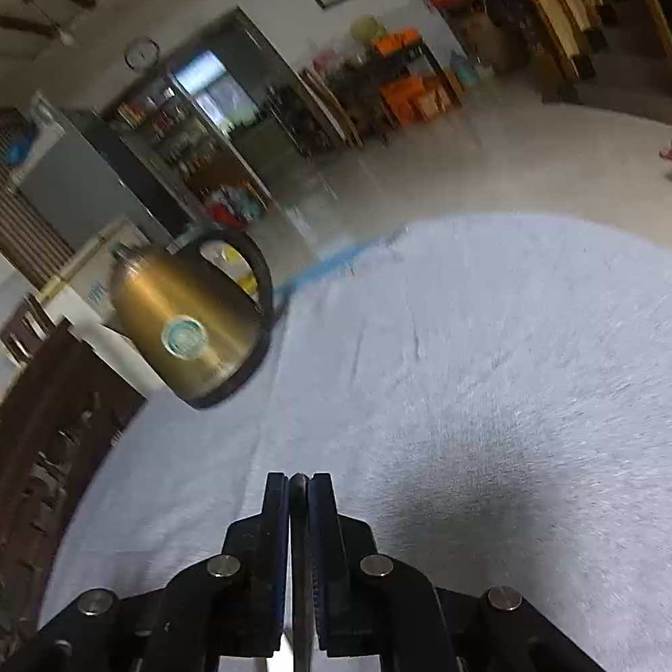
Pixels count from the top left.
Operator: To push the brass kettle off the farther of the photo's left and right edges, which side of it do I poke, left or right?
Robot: left
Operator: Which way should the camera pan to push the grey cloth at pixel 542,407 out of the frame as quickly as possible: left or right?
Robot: left
